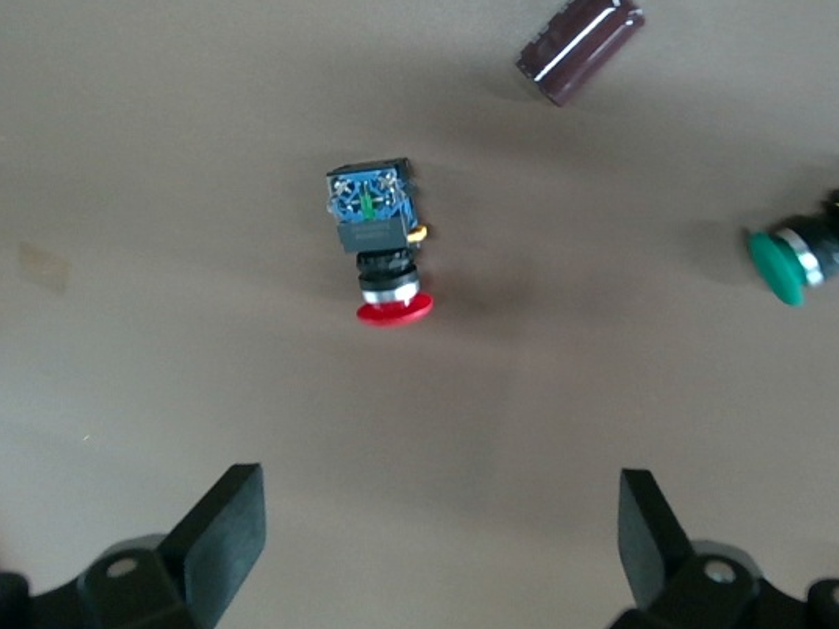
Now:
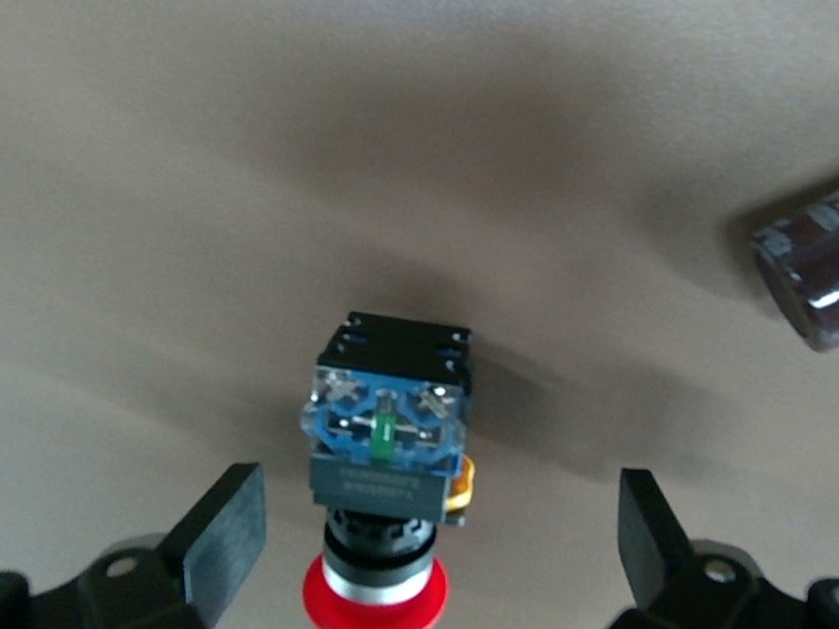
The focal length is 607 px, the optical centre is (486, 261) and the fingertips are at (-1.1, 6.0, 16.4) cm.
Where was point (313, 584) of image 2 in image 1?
[361, 306]
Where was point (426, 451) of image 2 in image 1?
[389, 209]
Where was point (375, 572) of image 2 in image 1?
[383, 282]
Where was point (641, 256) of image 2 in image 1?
[483, 96]
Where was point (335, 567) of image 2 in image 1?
[364, 287]
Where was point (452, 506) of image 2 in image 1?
[413, 239]
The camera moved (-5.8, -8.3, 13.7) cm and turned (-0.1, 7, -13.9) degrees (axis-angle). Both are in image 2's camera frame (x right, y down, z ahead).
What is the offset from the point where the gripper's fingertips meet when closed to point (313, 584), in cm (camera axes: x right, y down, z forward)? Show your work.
In image 1: (361, 306)
Lens distortion: small
Corrected for the turn = (361, 306) rotated by (0.1, -7, 13.9) degrees = (275, 265)
Shift in y = 265 - 584 = -319 px
Pixels from centre = 265 - 261 = 4 px
Depth = (focal length × move down - pixels from centre × move ahead) / shift = (607 × (-8.3) - 4 × 13.7) / (-319) = (-5038.1 - 54.8) / (-319) = -5092.9 / (-319) = 16.0 cm
Right of the camera = (x - centre x) × depth / focal length = (313 - 486) × 16.0 / 607 = -4.6 cm
Down from the camera = (y - centre y) × depth / focal length = (584 - 261) × 16.0 / 607 = 8.5 cm
Offset = (right, down, depth) - fingertips = (-4.6, 8.5, 16.0) - (-1.1, 6.0, 16.4) = (-3.5, 2.5, -0.4) cm
Between the fingers? no
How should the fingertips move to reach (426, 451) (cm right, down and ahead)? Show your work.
In image 1: (389, 209)
Lens distortion: small
Corrected for the turn = (389, 209) rotated by (0.1, -7, 13.9) degrees = (328, 175)
Shift in y = 175 - 451 = -276 px
Pixels from centre = 175 - 261 = -86 px
Depth = (focal length × move down - pixels from centre × move ahead) / shift = (607 × (-8.3) - (-86) × 13.7) / (-276) = (-5038.1 - (-1178.2)) / (-276) = -3859.9 / (-276) = 14.0 cm
Right of the camera = (x - centre x) × depth / focal length = (426 - 486) × 14.0 / 607 = -1.4 cm
Down from the camera = (y - centre y) × depth / focal length = (451 - 261) × 14.0 / 607 = 4.4 cm
Offset = (right, down, depth) - fingertips = (-1.4, 4.4, 14.0) - (-1.1, 6.0, 16.4) = (-0.3, -1.6, -2.4) cm
Between the fingers? no
